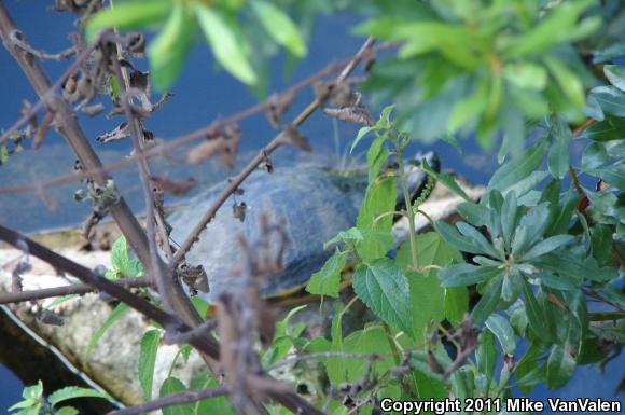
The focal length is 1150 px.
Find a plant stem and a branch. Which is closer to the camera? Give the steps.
Plant stem: pixel (407, 207), depth ≈ 121.2 cm
Branch: pixel (262, 156), depth ≈ 100.3 cm
Comparison: 100.3 < 121.2
Answer: branch
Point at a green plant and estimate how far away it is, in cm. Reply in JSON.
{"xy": [52, 400], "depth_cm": 132.3}
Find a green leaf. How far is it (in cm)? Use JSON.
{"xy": [171, 46], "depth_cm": 70.9}
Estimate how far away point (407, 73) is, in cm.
74.4
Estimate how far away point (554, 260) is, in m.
1.101
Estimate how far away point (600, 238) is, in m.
1.175
